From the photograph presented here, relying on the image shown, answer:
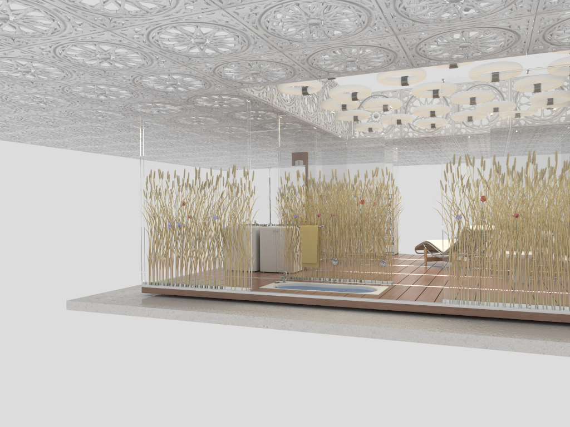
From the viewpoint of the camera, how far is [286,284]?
7445 mm

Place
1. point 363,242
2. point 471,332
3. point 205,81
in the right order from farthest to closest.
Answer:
point 363,242 → point 205,81 → point 471,332

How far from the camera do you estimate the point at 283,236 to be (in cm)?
783

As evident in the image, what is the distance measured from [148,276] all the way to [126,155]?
8.57 m

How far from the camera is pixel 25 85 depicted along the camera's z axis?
6.58 m

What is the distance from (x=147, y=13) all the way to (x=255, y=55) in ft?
4.77

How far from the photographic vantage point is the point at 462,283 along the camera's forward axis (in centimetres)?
561

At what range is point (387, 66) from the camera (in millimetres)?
5862

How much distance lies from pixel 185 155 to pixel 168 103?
121cm

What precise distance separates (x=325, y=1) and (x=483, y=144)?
8.53 feet

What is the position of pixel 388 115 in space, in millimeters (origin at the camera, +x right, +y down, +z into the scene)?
(1506, -1426, 7163)

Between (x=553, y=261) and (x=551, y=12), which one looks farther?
(x=553, y=261)

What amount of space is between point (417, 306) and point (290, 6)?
143 inches

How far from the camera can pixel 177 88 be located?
6806mm

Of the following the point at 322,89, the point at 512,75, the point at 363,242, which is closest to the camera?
the point at 512,75

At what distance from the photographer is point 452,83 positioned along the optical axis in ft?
18.5

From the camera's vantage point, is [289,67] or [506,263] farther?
[289,67]

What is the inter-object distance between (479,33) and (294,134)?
11.4 feet

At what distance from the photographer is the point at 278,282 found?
7.44 meters

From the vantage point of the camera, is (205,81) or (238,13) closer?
(238,13)

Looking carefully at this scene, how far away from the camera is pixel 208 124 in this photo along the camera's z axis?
6.90m

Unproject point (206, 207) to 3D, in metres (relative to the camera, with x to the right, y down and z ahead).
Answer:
(-1.10, -0.09, 6.92)

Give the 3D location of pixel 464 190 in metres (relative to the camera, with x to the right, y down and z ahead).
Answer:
(2.03, -0.26, 5.59)
